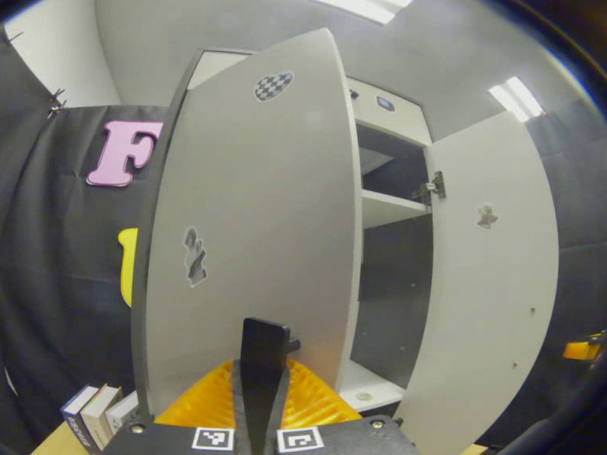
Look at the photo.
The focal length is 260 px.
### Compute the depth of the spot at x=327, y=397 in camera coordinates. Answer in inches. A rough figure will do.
4

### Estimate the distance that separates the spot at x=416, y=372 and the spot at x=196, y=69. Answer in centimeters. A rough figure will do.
79

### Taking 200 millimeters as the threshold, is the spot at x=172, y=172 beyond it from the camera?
Yes

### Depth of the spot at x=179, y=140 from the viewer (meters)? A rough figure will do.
0.29

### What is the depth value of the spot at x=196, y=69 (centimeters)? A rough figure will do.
34

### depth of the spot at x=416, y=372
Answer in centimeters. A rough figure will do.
40

